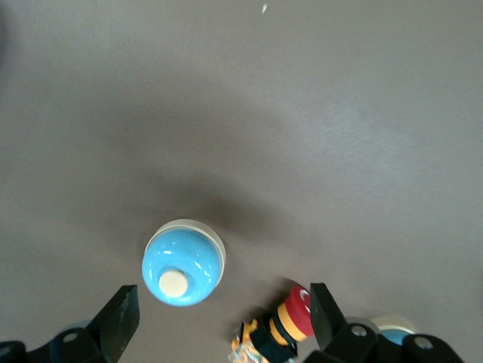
Prompt: Can you tell how far the bell is from the camera, in mm?
Response: about 202 mm

Prompt: Estimate how far from the lens the red-and-yellow push button is. (in mm)
Response: about 215 mm

Prompt: Please check if the bell's width goes beyond 90 mm.
Response: no

Prompt: Between the bell located at (x=183, y=262) and the red-and-yellow push button located at (x=290, y=321), what's the distance, in mm?
Response: about 91 mm

